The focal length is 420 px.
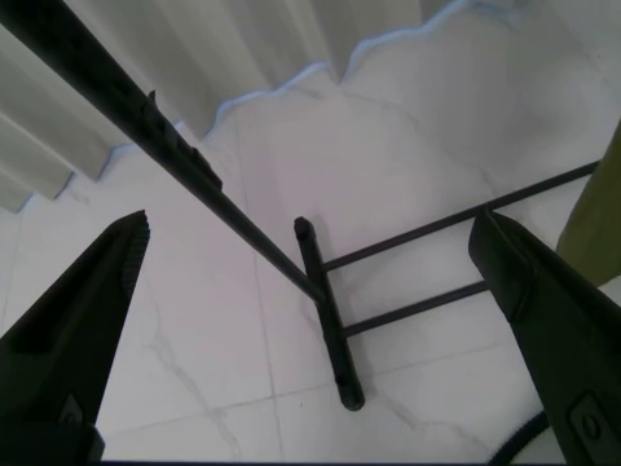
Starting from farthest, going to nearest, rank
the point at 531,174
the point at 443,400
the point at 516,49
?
the point at 516,49 → the point at 531,174 → the point at 443,400

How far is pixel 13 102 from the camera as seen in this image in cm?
101.1

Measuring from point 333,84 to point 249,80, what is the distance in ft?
0.79

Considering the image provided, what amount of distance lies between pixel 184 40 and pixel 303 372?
0.85 metres

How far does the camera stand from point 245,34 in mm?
1051

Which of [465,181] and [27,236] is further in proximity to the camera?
[27,236]

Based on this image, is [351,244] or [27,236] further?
[27,236]

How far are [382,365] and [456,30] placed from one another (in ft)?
2.76

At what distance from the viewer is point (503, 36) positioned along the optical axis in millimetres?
1031

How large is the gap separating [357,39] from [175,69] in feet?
1.59

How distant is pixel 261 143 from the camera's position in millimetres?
1131

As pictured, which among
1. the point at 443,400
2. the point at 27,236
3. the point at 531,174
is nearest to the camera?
the point at 443,400

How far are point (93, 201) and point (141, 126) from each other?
39.51 inches

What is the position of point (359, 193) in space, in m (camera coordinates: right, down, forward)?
(0.106, -0.088, 0.964)

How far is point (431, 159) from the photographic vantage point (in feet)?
3.10

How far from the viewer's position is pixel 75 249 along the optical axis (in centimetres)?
116.5

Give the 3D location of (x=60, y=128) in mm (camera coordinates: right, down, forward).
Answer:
(-707, -295, 1131)

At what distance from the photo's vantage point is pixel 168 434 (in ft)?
2.80

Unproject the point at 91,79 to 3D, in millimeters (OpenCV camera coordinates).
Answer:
(-171, -120, 315)

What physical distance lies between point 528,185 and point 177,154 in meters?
0.71

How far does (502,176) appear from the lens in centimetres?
87.7

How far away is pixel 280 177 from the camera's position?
1.06 metres

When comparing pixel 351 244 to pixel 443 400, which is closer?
pixel 443 400
